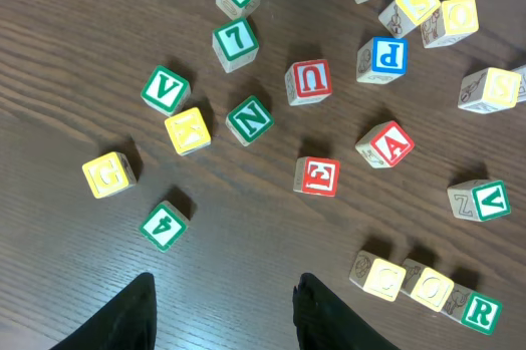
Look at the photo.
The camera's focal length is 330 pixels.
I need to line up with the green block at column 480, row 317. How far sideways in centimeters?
right: 22.0
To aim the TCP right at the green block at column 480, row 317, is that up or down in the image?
down
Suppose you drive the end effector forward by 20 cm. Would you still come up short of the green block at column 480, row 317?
nope
